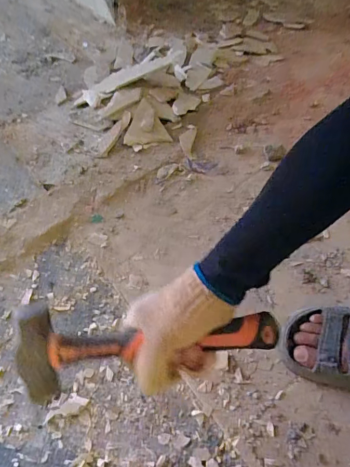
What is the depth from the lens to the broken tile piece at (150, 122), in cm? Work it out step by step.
Opposite edges: (144, 97), (144, 147)
Physical size across the view: about 11.8 cm
Apparent size = 147 - 97 = 50 px
Focal length: about 360 px
Distance = focal length * physical size / apparent size = 360 * 11.8 / 50 = 85.0 cm
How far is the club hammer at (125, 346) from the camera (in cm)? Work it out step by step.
Opposite edges: (18, 375), (270, 313)
Physical size across the view: about 28.4 cm
Apparent size = sqrt((270 - 18)^2 + (375 - 313)^2) = 260 px
Distance = focal length * physical size / apparent size = 360 * 28.4 / 260 = 39.3 cm
